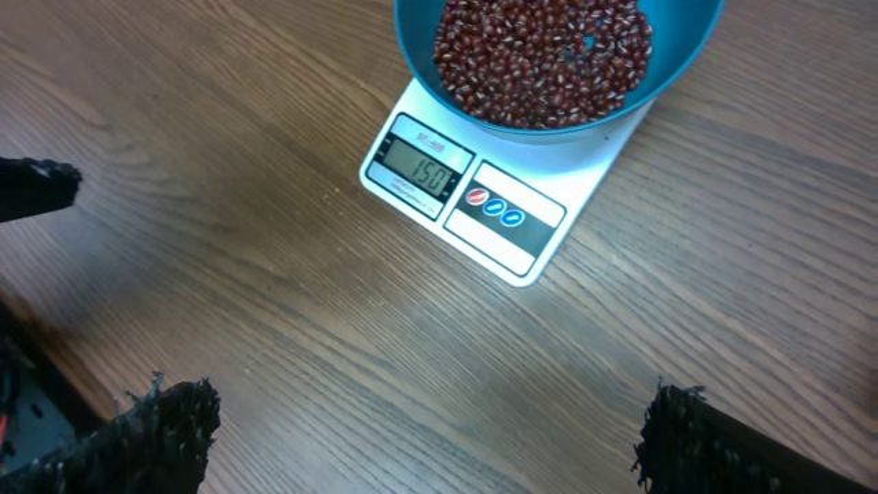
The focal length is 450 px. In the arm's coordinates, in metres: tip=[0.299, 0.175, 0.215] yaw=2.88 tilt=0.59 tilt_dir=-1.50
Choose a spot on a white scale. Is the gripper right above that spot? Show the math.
White scale: pixel (498, 192)
Where the gripper would land: (505, 334)
Gap right in the picture ~ -0.002 m
Gap up in the picture ~ 0.097 m
Picture right, in the arm's axes = (cos(yaw), sin(yaw)) = (cos(2.88), sin(2.88)) = (-0.966, 0.259)
Picture up, in the arm's axes = (-sin(yaw), cos(yaw)) = (-0.259, -0.966)
Move = gap right * picture right + gap up * picture up = -0.002 * (-0.966, 0.259) + 0.097 * (-0.259, -0.966) = (-0.023, -0.094) m
New position = tip + move = (0.299, 0.175) + (-0.023, -0.094) = (0.276, 0.081) m
Length of the move = sqrt((-0.023)**2 + (-0.094)**2) = 0.097 m
Lined up (within 0.02 m)? 0.097 >= 0.02, so no
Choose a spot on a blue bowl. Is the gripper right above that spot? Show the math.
Blue bowl: pixel (683, 19)
Where the gripper would land: (505, 334)
Gap right in the picture ~ 0.105 m
Gap up in the picture ~ 0.177 m
Picture right, in the arm's axes = (cos(yaw), sin(yaw)) = (cos(2.88), sin(2.88)) = (-0.966, 0.259)
Picture up, in the arm's axes = (-sin(yaw), cos(yaw)) = (-0.259, -0.966)
Move = gap right * picture right + gap up * picture up = 0.105 * (-0.966, 0.259) + 0.177 * (-0.259, -0.966) = (-0.147, -0.144) m
New position = tip + move = (0.299, 0.175) + (-0.147, -0.144) = (0.152, 0.031) m
Length of the move = sqrt((-0.147)**2 + (-0.144)**2) = 0.206 m
Lined up (within 0.02 m)? 0.206 >= 0.02, so no
